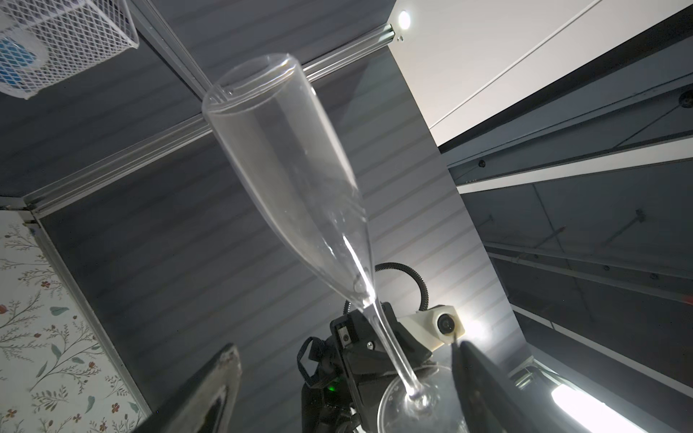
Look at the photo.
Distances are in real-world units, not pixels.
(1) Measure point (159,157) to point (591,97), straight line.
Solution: roughly 246.9 centimetres
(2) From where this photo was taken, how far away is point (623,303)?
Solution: roughly 201.3 centimetres
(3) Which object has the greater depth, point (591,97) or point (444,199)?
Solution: point (591,97)
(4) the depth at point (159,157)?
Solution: roughly 59.8 centimetres
